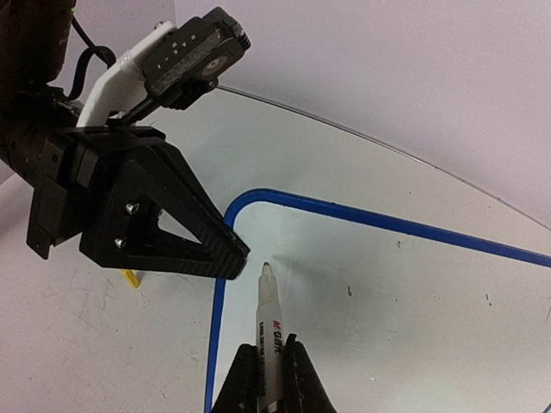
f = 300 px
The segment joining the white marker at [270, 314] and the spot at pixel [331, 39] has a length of 54.1 cm.
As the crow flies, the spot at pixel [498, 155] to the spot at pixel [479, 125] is 7.1 cm.
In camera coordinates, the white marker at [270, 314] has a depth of 10.3 cm.
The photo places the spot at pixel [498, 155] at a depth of 43.2 cm.
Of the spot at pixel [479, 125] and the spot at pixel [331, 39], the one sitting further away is the spot at pixel [331, 39].
